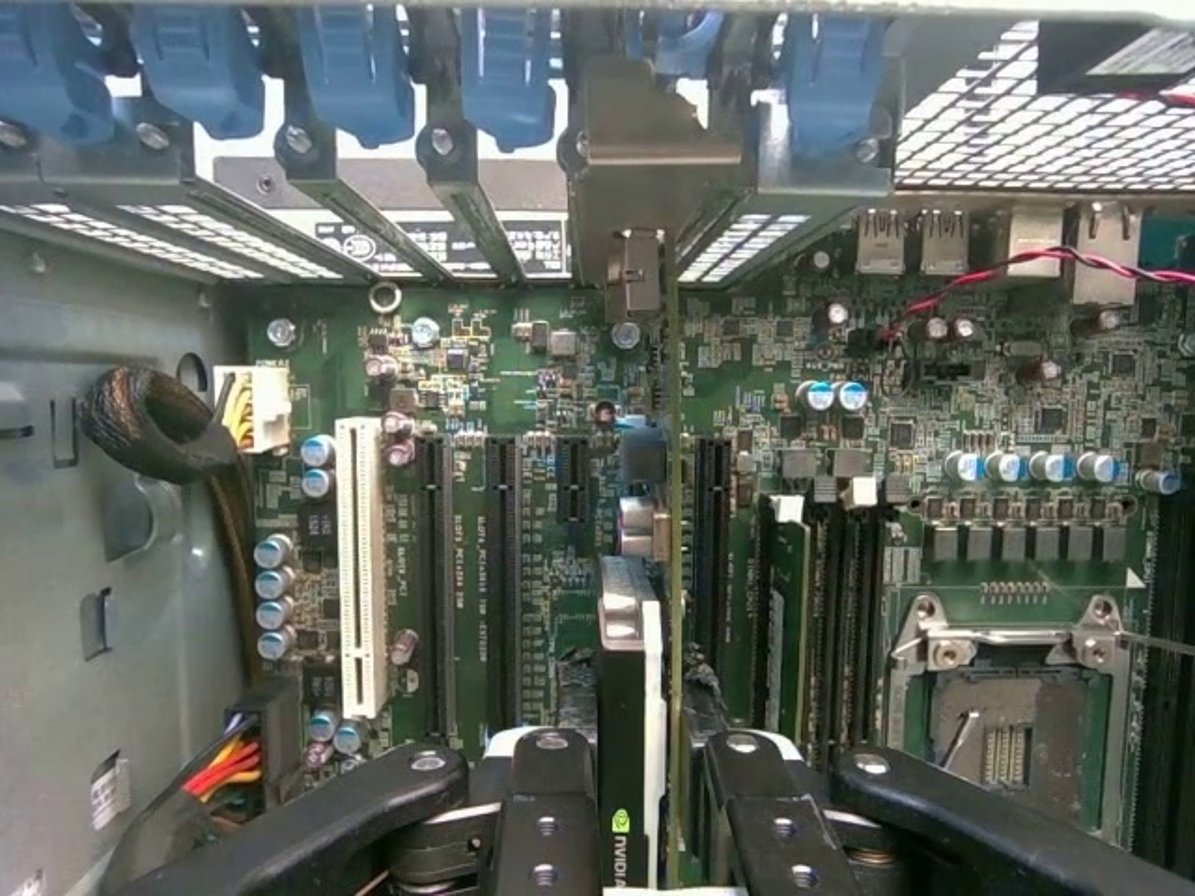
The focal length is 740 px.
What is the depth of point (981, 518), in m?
0.222
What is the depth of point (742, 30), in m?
0.097
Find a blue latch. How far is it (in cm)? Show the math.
Pixel: (353, 68)
Edges: (306, 85), (406, 60)
Apparent size = √((406 − 306)² + (85 − 60)²) = 103 px
Actual size ≈ 1.3 cm
Depth = focal length × actual size ÷ apparent size = 740 × 1.3 ÷ 103 = 9.3 cm
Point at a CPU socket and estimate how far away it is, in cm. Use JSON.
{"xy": [1009, 717], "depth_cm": 22.7}
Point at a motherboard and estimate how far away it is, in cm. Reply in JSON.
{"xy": [521, 374], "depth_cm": 21.6}
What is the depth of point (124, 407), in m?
0.152
